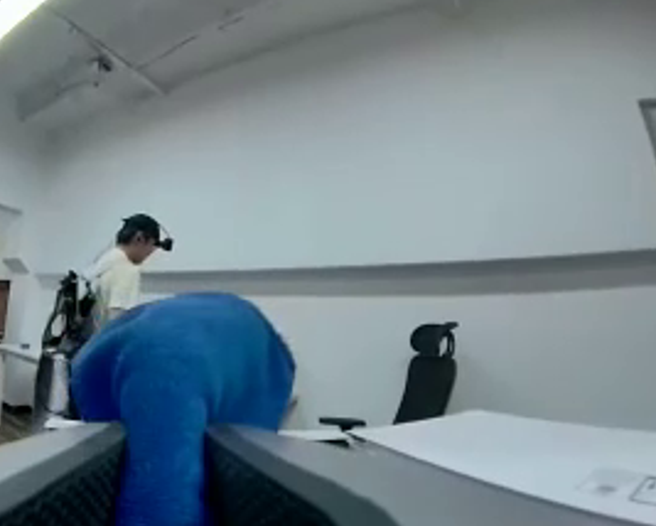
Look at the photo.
Not the pixel distance, the real one: how far is point column 337, row 286 from point column 185, row 104?
Answer: about 1.8 m
How much is the distance from point column 3, row 20 to point column 138, row 1?
Answer: about 1.0 m
How far away from the viewer does point column 138, row 1 sit?
Answer: about 2.0 m
